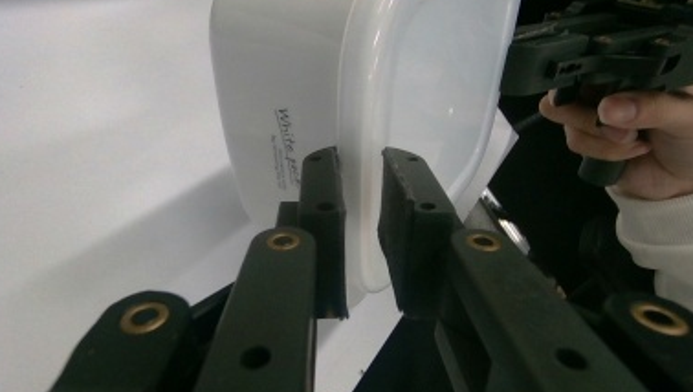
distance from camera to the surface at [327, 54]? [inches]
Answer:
Roughly 4.5 in.
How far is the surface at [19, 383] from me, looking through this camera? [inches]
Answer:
Roughly 5.5 in.
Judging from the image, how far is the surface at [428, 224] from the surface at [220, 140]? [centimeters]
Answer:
Roughly 18.1 cm.
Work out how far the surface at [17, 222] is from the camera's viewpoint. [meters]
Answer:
Roughly 0.156 m.
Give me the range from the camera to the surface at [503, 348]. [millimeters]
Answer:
Roughly 56 mm.
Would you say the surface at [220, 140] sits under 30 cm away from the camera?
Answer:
Yes.
